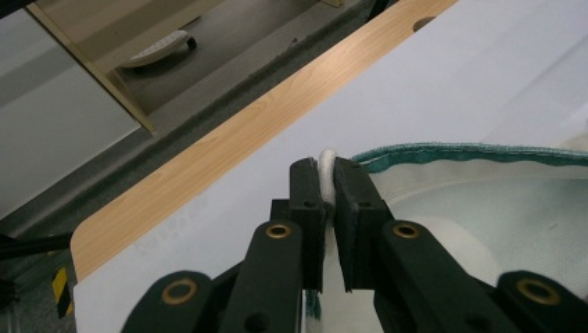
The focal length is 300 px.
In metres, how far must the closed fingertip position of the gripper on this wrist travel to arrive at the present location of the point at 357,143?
0.208

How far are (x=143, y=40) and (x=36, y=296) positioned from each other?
0.958 m

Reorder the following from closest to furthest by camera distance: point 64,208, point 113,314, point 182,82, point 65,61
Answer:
point 113,314, point 65,61, point 64,208, point 182,82

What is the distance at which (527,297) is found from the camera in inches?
2.08

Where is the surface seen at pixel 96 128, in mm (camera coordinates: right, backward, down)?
(-768, -1159, -148)

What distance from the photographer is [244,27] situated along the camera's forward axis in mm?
1600

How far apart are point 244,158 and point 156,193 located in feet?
0.401

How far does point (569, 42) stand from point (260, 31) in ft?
4.674

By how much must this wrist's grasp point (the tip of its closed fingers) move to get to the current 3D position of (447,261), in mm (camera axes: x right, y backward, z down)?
(21, 53, 12)

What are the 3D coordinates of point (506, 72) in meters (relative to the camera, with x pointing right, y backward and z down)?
(0.227, -0.319, -0.100)

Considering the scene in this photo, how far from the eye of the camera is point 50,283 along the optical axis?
102.6cm

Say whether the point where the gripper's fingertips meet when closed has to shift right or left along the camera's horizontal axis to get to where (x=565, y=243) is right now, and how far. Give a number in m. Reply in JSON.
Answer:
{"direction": "right", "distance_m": 0.177}

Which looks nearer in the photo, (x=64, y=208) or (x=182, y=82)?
(x=64, y=208)

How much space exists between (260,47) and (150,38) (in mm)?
521

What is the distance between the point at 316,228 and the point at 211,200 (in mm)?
253

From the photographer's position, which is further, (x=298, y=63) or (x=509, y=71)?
(x=298, y=63)

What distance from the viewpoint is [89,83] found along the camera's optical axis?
1056mm

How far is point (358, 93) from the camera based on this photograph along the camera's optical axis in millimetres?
352

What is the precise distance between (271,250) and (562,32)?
435 millimetres

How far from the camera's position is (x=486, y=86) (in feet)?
1.034

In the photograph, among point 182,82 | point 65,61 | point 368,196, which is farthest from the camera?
point 182,82

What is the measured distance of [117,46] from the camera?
105.6 cm

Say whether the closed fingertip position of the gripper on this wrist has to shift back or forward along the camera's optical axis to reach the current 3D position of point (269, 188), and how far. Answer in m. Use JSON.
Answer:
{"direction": "forward", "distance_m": 0.193}

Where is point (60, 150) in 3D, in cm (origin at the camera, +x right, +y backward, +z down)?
(-88.2, -112.5, -6.0)

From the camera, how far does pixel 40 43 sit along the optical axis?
2.992 feet

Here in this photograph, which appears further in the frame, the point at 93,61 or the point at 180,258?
the point at 93,61

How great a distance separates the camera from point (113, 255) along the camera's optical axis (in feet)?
1.073
